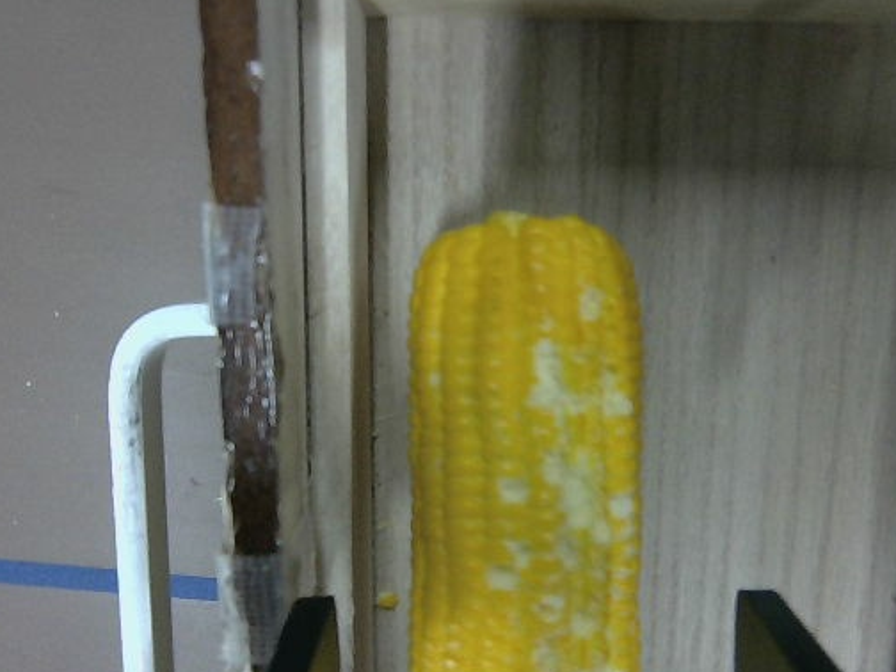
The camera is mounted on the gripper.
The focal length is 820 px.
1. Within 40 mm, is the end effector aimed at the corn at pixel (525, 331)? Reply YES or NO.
NO
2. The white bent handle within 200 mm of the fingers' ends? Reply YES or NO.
YES
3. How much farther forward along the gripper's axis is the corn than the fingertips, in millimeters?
16
